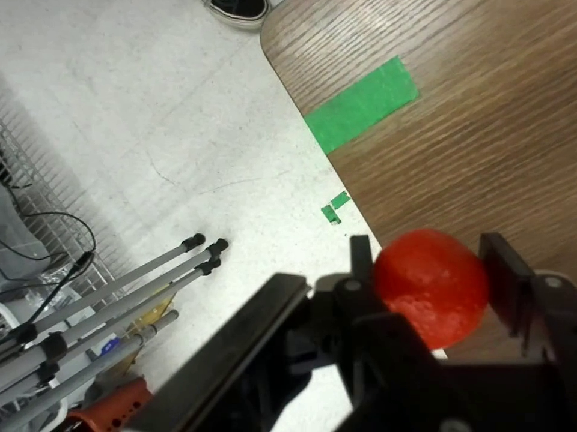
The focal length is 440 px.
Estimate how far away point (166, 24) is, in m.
0.913
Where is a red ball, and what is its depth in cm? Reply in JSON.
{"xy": [433, 290], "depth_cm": 14.8}
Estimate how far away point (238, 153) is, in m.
0.944
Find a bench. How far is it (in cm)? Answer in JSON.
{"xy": [568, 150], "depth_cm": 21.2}
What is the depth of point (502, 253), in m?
0.151
